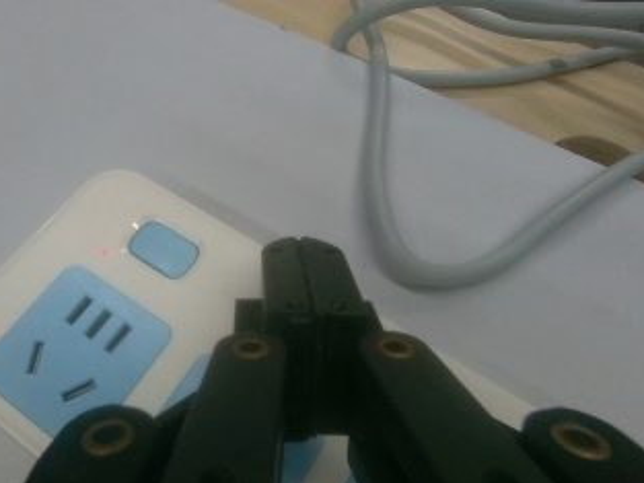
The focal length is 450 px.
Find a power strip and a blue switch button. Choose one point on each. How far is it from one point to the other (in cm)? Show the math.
Power strip: pixel (3, 319), depth ≈ 10.9 cm
Blue switch button: pixel (163, 247), depth ≈ 11.9 cm
Difference in the image plane ≈ 4.1 cm
Depth difference = 11.9 − 10.9 = 1.0 cm
Distance = √(difference in the image plane² + depth difference²) = √(4.1² + 1.0²) = 4.2 cm
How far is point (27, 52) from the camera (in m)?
0.190
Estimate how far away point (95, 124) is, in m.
0.174
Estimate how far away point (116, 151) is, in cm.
16.9
